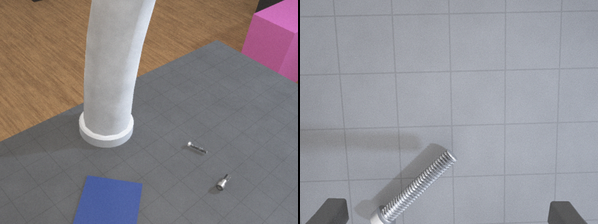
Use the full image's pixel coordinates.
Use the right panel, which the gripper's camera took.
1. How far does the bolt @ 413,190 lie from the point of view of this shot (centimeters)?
15.7 cm
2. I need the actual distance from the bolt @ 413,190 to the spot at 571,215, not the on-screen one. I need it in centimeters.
10.3 cm
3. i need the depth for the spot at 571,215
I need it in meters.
0.089 m
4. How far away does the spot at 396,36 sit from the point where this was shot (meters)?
0.158 m
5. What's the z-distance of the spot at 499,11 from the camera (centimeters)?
15.7 cm
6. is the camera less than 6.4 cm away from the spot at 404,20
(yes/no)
No
